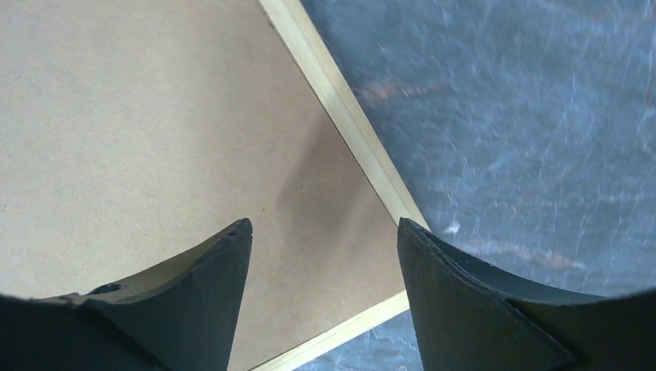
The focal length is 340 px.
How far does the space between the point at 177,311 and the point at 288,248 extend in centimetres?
12.0

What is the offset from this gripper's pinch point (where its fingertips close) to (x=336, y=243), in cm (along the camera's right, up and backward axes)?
(0.7, -1.7, -4.8)

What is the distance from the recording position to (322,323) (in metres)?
0.215

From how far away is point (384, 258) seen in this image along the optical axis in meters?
0.203

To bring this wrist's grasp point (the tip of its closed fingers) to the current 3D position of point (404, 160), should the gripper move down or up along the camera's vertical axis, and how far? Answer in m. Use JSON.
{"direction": "up", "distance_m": 0.032}

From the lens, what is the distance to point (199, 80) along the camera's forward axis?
0.164 m

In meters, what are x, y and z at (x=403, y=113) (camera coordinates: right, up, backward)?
(0.041, 0.039, -0.178)

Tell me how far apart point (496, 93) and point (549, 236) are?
10.2 centimetres

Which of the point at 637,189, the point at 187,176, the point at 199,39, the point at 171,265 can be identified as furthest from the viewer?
the point at 637,189

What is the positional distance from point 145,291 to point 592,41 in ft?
0.738

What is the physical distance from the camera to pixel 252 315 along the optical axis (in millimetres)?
209

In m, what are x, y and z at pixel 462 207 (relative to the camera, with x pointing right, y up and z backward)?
(0.082, -0.012, -0.200)

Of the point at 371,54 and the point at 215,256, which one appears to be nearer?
the point at 215,256

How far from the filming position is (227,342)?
11.5 cm

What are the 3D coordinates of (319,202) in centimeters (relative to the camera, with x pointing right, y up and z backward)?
(-0.4, -0.9, -18.9)

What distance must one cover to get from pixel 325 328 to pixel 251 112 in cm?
14.2

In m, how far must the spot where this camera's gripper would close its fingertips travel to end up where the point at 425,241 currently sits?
0.051

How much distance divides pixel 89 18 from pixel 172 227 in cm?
10.9

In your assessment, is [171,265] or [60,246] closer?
[171,265]

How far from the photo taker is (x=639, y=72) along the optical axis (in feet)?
0.584

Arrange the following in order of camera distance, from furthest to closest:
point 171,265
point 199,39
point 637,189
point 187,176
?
point 637,189 > point 187,176 > point 199,39 > point 171,265

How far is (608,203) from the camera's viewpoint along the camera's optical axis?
0.206 meters

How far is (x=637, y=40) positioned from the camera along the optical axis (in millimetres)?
172

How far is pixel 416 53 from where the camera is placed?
168 millimetres

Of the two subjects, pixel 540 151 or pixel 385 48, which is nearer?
pixel 385 48

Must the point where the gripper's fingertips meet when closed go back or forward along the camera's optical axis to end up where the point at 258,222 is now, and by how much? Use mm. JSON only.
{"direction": "forward", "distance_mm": 41}

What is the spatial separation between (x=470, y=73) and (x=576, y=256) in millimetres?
146
